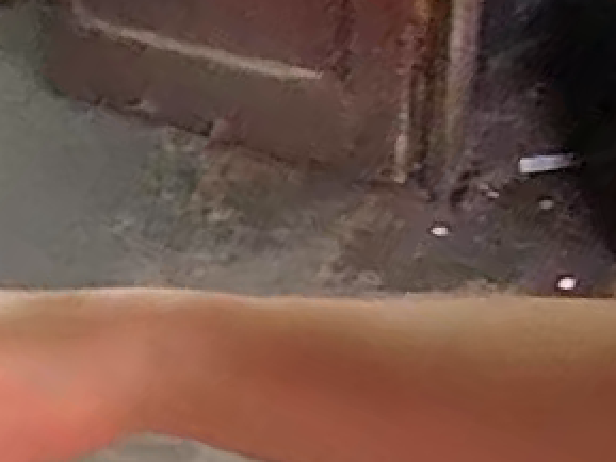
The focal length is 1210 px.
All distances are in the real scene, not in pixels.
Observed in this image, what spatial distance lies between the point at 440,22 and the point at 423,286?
0.40 m

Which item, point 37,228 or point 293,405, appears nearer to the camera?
point 293,405

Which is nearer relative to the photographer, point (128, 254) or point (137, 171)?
point (128, 254)

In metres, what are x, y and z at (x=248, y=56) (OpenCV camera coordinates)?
(-0.098, -0.288, 1.993)

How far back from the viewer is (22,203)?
6.618 ft

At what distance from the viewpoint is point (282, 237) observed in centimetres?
191.7

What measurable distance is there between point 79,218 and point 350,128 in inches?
18.63

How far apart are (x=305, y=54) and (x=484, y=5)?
296 mm

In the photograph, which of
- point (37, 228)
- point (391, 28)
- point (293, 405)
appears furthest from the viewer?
point (37, 228)

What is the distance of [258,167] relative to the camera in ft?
6.61

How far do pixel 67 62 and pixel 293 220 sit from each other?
536 mm

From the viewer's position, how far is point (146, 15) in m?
2.02

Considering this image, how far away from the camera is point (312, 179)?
76.47 inches

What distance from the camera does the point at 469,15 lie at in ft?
6.01

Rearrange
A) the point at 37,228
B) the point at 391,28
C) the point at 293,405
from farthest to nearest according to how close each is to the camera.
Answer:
the point at 37,228 → the point at 391,28 → the point at 293,405

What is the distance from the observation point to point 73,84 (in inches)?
84.54

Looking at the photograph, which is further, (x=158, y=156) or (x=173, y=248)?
(x=158, y=156)

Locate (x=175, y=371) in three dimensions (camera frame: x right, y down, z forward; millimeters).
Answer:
(-41, 43, 378)

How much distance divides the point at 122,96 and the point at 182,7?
0.24 meters

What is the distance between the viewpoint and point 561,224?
6.147ft

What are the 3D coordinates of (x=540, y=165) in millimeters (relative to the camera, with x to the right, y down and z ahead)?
(365, -104, 1894)

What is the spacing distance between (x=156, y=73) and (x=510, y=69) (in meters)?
0.61

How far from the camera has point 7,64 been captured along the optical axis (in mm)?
2154
